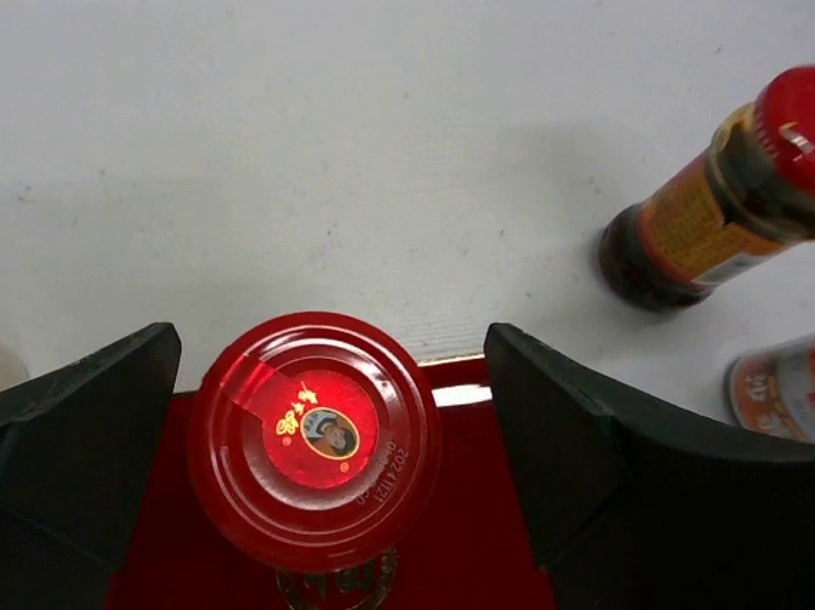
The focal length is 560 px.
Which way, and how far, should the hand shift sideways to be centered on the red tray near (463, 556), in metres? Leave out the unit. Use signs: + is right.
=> 0.060
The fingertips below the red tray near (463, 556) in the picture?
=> nope
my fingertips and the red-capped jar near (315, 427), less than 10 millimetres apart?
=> nope
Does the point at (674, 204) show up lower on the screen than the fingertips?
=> nope
